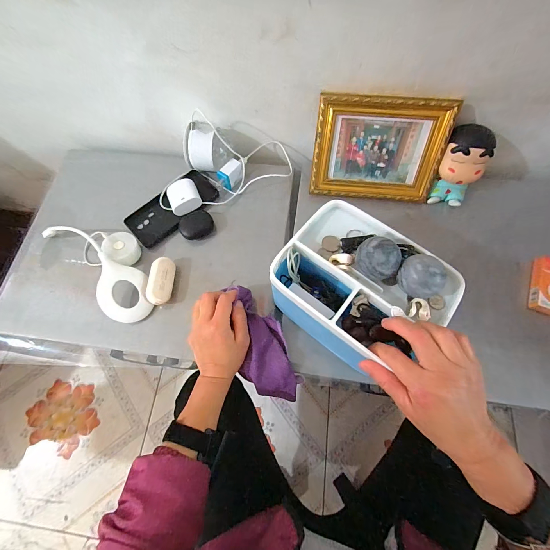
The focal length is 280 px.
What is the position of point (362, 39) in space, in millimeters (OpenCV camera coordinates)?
(114, -307, 364)

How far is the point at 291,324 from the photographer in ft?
1.45

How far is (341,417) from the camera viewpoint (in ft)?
2.55

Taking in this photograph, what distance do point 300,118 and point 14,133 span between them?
587 millimetres

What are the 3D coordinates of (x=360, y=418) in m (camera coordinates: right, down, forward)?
(0.236, 0.397, 0.773)

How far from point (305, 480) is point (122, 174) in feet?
2.78

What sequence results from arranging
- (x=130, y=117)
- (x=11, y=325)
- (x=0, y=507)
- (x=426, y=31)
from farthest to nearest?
(x=0, y=507) → (x=130, y=117) → (x=11, y=325) → (x=426, y=31)

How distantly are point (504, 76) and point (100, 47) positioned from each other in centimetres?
58.4

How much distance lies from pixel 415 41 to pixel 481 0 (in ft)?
0.23

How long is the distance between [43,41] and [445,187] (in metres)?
0.67

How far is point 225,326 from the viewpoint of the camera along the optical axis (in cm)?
38.3

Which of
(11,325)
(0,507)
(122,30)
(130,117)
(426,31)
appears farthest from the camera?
(0,507)

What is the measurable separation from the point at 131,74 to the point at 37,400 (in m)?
0.90

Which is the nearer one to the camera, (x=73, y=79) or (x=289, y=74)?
(x=289, y=74)

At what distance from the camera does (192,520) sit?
28.9cm

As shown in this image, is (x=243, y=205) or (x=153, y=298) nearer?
(x=153, y=298)

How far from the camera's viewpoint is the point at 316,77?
410mm

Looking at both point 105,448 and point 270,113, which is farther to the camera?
point 105,448

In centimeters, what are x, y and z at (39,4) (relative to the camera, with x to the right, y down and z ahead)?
(-31.6, -36.2, 37.5)

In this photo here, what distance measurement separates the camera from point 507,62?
0.37 metres

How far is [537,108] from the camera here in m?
0.42

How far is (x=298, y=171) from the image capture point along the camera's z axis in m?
0.55

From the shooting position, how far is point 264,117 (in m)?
0.49
